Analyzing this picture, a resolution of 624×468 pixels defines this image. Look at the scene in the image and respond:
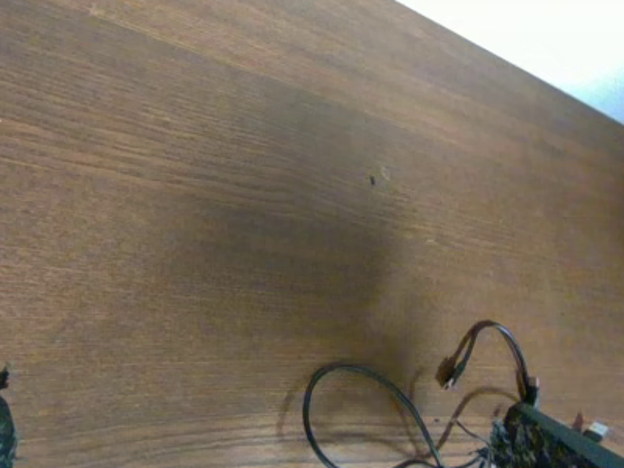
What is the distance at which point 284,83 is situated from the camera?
376 millimetres

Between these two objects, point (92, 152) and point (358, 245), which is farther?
point (358, 245)

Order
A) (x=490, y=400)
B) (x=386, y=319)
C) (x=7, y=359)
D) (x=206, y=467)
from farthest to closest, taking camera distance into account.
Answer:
(x=490, y=400)
(x=386, y=319)
(x=206, y=467)
(x=7, y=359)

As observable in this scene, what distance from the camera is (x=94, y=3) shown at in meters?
0.298

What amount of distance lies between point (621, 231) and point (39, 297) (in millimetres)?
667

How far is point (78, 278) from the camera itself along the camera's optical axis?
0.797 ft

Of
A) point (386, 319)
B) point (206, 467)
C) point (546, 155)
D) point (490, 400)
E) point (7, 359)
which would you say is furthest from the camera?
point (546, 155)

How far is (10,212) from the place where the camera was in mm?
233

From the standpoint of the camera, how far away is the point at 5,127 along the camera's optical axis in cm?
24.4

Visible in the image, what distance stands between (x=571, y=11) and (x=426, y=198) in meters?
0.287

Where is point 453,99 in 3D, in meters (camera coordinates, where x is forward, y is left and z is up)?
(0.513, -0.136, 0.131)

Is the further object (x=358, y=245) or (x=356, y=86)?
(x=356, y=86)

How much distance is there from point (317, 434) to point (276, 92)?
0.234m

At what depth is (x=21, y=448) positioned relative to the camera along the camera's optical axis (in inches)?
8.08

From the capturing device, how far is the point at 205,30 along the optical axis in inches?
13.61

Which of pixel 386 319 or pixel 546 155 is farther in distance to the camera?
pixel 546 155

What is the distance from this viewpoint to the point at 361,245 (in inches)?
14.64

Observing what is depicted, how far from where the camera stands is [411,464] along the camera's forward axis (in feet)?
1.105

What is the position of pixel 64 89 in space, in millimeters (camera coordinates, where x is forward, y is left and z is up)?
(270, 136, 80)

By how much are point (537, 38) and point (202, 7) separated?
0.403m

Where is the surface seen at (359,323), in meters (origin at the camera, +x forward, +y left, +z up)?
(0.347, -0.032, -0.061)

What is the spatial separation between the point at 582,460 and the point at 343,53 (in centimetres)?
39.8

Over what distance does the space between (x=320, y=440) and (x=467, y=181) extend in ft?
0.936
